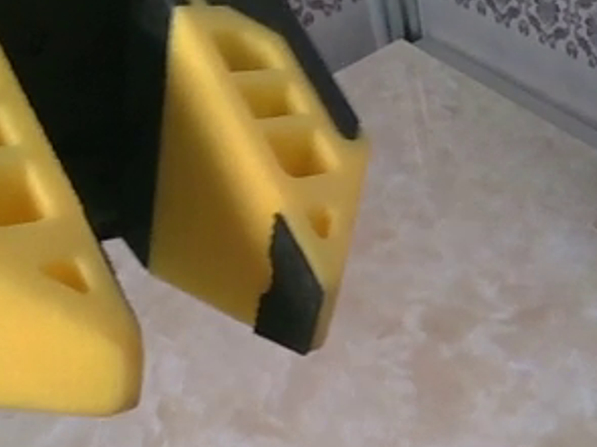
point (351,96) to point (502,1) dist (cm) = 16
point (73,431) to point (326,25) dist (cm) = 51
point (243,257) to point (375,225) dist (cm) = 51
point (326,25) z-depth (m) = 0.87
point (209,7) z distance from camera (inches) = 6
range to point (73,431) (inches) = 22
